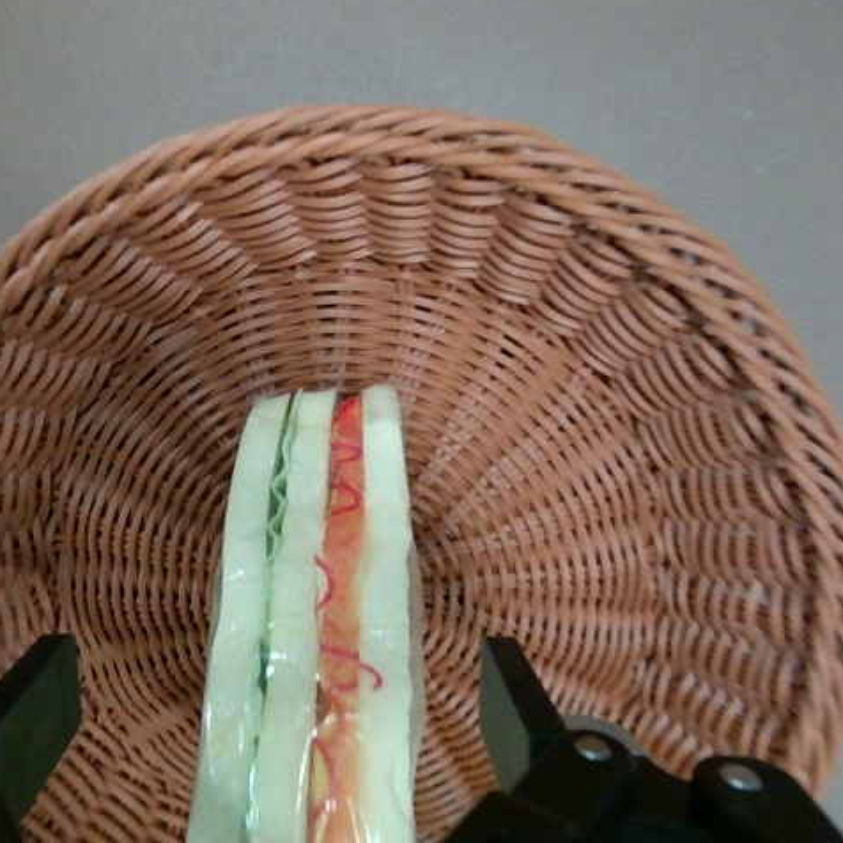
In the tool frame, what's the up-or-down component of the offset to the pale triangular sandwich located at 314,613 from the tool axis? (in centimetres) 0.4 centimeters up.
side-to-side offset of the pale triangular sandwich located at 314,613 from fingertips
(in centimetres) 0.7 centimeters right.
How far is the pale triangular sandwich located at 314,613 beyond where the jaws currently end, along the gripper axis? (in centimetres) Roughly 0.9 centimeters.
